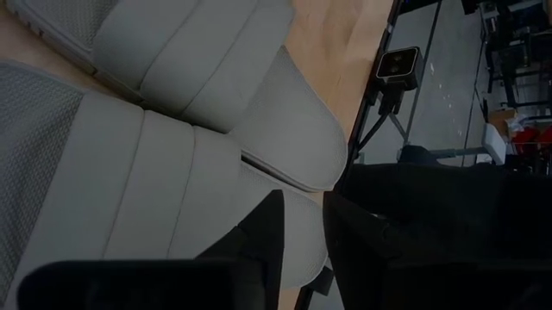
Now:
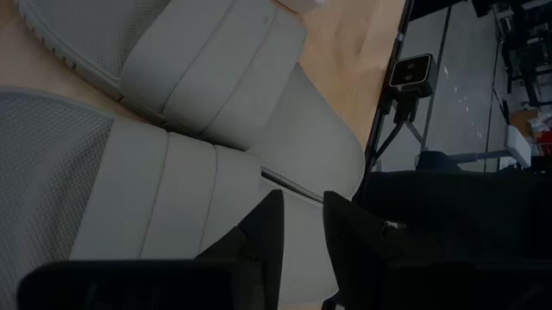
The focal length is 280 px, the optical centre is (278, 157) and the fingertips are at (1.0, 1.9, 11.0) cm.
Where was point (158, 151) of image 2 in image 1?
[132, 130]
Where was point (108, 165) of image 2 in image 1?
[75, 143]
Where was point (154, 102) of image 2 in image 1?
[130, 77]
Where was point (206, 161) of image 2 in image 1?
[183, 143]
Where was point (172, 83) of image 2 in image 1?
[150, 57]
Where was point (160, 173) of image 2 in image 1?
[134, 153]
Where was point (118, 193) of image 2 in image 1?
[86, 174]
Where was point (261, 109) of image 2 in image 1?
[244, 91]
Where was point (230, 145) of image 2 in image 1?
[210, 127]
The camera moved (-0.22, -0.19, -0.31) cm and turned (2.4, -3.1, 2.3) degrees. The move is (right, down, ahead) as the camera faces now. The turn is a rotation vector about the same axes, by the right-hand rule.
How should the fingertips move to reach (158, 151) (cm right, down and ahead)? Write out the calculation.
Same point in image 1: (132, 130)
Lens distortion: small
Without the rotation = (132, 130) rotated by (-2.4, 3.1, -2.3) degrees = (150, 148)
Disparity in x = 150 - 158 = -8 px, too small to triangulate
Depth ≈ 12.4 cm
Right of the camera = (x - centre x) × depth / focal length = (158 - 278) × 12.4 / 280 = -5.3 cm
Down from the camera = (y - centre y) × depth / focal length = (151 - 157) × 12.4 / 280 = -0.3 cm
Offset = (right, down, depth) - fingertips = (-5.3, -0.3, 12.4) - (1.0, 1.9, 11.0) = (-6.3, -2.2, 1.4) cm
Would the fingertips close on that exact spot? no
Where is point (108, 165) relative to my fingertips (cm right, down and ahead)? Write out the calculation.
Same point in image 1: (75, 143)
Lens distortion: small
Without the rotation = (75, 143) rotated by (-2.4, 3.1, -2.3) degrees = (97, 163)
Disparity in x = 97 - 108 = -11 px
Pixels from centre = 97 - 278 = -181 px
Depth = (focal length × move right - pixels from centre × move ahead) / disparity = (280 × (-0.22) - (-181) × (-0.31)) / (-11) = (-61.6 - 56.11) / (-11) = -117.71 / (-11) = 10.7 cm
Right of the camera = (x - centre x) × depth / focal length = (108 - 278) × 10.7 / 280 = -6.5 cm
Down from the camera = (y - centre y) × depth / focal length = (165 - 157) × 10.7 / 280 = 0.3 cm
Offset = (right, down, depth) - fingertips = (-6.5, 0.3, 10.7) - (1.0, 1.9, 11.0) = (-7.5, -1.6, -0.3) cm
Would the fingertips close on that exact spot? no
